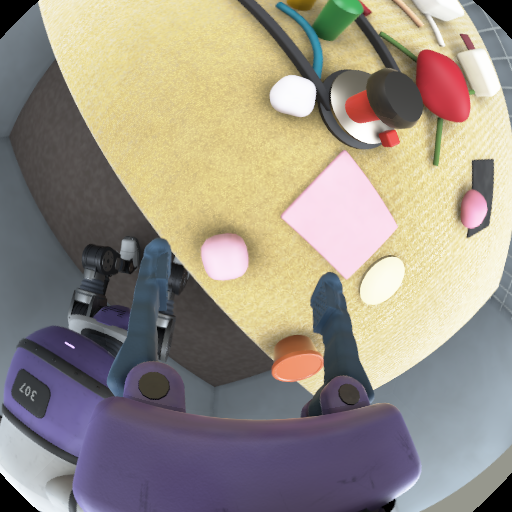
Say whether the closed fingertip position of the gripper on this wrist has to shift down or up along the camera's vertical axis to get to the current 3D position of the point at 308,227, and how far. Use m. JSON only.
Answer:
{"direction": "up", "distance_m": 0.048}

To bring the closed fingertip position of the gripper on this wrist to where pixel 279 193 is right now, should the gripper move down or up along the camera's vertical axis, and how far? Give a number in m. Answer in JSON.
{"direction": "up", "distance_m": 0.086}

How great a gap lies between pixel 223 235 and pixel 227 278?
5.0 cm

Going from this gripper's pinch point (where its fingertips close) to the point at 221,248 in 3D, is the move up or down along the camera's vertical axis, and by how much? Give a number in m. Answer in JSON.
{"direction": "up", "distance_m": 0.020}

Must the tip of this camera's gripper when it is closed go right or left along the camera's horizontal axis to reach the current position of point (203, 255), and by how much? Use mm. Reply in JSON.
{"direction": "left", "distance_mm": 52}

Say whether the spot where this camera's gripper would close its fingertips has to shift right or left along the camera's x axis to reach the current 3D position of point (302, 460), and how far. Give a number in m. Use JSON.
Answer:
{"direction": "right", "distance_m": 0.016}

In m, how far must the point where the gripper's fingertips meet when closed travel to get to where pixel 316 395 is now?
0.09

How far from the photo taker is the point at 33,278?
2.178 ft

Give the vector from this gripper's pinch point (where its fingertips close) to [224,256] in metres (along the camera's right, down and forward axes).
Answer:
(-0.027, -0.011, 0.081)

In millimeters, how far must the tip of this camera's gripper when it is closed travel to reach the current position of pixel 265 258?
137

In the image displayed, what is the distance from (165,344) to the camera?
0.61m

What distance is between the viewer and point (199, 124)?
0.19 m

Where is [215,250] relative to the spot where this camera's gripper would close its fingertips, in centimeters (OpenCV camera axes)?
(-3.7, -1.8, 8.0)

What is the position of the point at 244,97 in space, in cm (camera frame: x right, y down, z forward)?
(-1.3, -17.7, 17.7)

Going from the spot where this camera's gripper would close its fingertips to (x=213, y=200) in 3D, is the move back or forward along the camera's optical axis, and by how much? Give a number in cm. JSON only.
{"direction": "forward", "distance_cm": 9.5}

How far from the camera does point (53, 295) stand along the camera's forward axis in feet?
2.53

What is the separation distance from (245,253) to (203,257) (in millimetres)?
48

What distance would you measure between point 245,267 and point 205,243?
0.176 feet

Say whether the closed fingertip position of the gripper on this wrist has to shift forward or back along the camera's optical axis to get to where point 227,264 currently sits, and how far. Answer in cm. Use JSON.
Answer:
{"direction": "forward", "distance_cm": 8.4}

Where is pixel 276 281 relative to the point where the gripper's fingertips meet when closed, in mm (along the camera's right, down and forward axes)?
(36, 25, 153)
